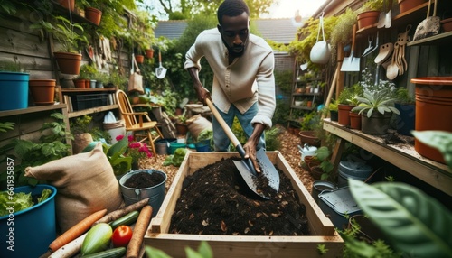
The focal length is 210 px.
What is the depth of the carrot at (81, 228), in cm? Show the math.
Edge pixels: (49, 249), (106, 210)
True span parallel to the image plane ≈ 42.9 cm
Apparent span = √((106 - 49)² + (249 - 210)²) = 69 px
Depth = focal length × true span / apparent span = 210 × 42.9 / 69 = 130.6 cm
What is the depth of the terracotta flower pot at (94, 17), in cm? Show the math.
Edge pixels: (96, 8), (96, 25)
True span parallel to the image plane ≈ 24.7 cm
Apparent span = 25 - 8 = 17 px
Depth = focal length × true span / apparent span = 210 × 24.7 / 17 = 305.1 cm
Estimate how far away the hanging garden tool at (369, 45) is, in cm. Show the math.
Edge pixels: (371, 36), (364, 56)
True span parallel to the image plane ≈ 26.5 cm
Apparent span = √((371 - 364)² + (56 - 36)²) = 21 px
Depth = focal length × true span / apparent span = 210 × 26.5 / 21 = 265.0 cm
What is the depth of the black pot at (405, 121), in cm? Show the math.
Edge pixels: (405, 104), (405, 135)
True span parallel to the image plane ≈ 23.0 cm
Apparent span = 135 - 104 = 31 px
Depth = focal length × true span / apparent span = 210 × 23.0 / 31 = 155.8 cm
